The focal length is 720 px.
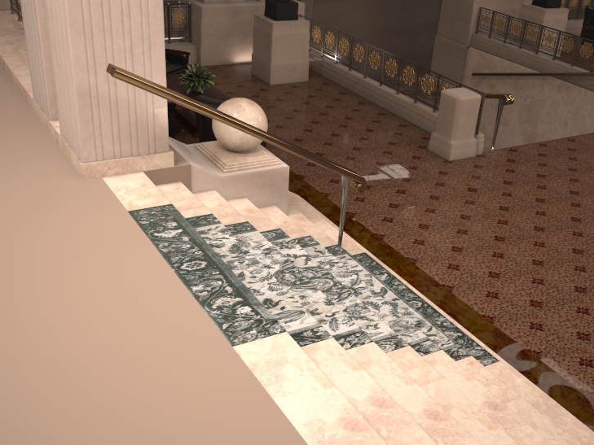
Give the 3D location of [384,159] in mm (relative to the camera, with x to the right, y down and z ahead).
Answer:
(1101, -787, 9080)

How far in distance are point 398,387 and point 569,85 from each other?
10569 millimetres

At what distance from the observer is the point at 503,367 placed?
5120mm

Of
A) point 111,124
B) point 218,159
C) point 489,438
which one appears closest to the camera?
point 489,438

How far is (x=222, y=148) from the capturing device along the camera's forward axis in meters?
6.74

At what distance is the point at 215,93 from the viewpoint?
31.7 feet

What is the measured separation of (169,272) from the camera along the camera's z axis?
450 cm

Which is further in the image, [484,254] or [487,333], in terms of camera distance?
[484,254]

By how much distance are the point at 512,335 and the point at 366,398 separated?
2.45 m

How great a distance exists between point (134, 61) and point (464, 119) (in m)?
4.84

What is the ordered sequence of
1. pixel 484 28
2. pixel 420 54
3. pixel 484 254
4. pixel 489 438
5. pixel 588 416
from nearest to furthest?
pixel 489 438 → pixel 588 416 → pixel 484 254 → pixel 484 28 → pixel 420 54

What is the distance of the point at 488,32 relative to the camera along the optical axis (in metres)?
15.3

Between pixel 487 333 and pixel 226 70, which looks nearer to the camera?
pixel 487 333

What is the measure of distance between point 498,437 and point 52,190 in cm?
364

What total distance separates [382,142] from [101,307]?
243 inches

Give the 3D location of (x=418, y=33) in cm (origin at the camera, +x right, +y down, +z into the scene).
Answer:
(394, -610, 2355)

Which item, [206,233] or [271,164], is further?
[271,164]

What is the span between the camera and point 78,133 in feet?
18.2

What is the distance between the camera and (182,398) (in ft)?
11.3

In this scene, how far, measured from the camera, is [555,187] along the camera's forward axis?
8.59 meters

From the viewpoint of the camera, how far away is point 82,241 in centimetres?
480

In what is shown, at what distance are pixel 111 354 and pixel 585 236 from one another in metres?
5.49

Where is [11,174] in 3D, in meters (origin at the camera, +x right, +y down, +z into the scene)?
(-2.21, -0.37, 5.70)
